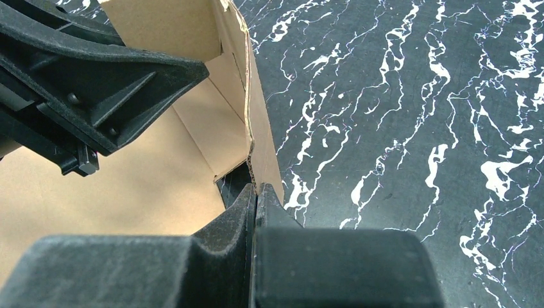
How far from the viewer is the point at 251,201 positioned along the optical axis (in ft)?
0.376

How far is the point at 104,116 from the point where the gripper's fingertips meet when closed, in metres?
0.100

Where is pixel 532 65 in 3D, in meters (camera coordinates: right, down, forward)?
(0.295, -0.104, 0.313)

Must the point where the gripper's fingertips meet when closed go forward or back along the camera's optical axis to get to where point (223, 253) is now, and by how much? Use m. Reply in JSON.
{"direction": "back", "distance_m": 0.108}

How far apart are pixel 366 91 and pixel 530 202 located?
0.187 meters

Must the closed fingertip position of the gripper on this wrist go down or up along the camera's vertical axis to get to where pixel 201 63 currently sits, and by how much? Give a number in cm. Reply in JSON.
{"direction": "up", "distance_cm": 7.9}

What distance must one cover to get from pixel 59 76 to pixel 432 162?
11.93 inches

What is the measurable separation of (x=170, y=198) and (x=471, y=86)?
35.6 cm

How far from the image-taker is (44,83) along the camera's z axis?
0.443 feet

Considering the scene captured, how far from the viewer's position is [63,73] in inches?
5.50

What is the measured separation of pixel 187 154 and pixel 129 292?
303mm

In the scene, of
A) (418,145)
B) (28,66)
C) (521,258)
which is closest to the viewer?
(28,66)

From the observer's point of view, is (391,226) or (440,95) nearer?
(391,226)

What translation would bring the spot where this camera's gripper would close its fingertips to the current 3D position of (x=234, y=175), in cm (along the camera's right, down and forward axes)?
(-3.3, 0.2, 15.0)

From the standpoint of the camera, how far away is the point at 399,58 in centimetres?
34.5

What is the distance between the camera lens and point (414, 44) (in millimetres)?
353

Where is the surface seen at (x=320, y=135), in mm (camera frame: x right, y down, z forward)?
(53, -24, 308)

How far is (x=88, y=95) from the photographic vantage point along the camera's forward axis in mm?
155

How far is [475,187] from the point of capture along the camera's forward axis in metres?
0.258

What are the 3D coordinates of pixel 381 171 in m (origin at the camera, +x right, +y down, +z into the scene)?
(0.109, 0.015, 0.278)

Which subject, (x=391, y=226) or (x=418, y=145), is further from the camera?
(x=418, y=145)

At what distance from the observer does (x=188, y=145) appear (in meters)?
0.325

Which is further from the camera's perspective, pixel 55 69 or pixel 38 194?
pixel 38 194

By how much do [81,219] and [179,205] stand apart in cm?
11.2

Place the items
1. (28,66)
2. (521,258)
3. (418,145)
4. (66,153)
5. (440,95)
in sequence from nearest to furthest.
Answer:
(28,66) < (66,153) < (521,258) < (418,145) < (440,95)

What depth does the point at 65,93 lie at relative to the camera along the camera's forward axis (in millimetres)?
147

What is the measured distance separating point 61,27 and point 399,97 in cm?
31.0
